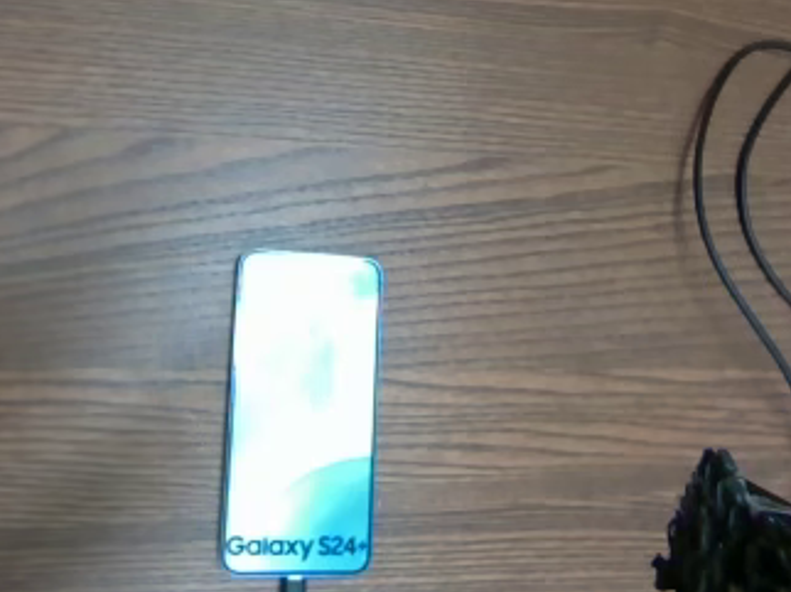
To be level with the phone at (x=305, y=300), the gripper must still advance 28.2 cm.
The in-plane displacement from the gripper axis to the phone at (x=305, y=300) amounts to 0.3 cm to the left and 14.2 cm down.
